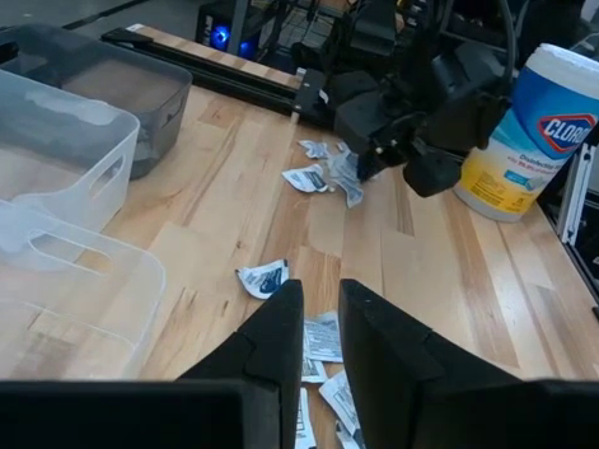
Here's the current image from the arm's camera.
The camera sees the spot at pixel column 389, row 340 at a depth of 7.1 centimeters.
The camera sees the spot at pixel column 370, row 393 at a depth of 8.0 centimeters.
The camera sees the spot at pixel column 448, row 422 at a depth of 5.1 centimeters.
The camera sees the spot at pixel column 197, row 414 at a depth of 3.5 centimeters.
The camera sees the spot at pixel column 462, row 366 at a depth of 6.3 centimeters.
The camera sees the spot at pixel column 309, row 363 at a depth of 31.0 centimeters.
